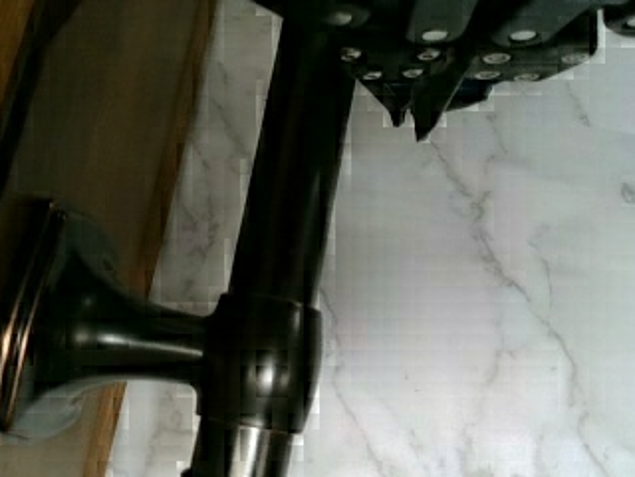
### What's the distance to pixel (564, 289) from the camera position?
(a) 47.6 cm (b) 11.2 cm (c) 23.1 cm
c

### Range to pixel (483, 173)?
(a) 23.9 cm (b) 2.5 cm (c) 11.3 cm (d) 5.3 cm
a

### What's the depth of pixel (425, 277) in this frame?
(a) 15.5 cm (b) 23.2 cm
b

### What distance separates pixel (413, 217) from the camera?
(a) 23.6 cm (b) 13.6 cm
a

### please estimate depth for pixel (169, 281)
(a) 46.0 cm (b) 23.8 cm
b

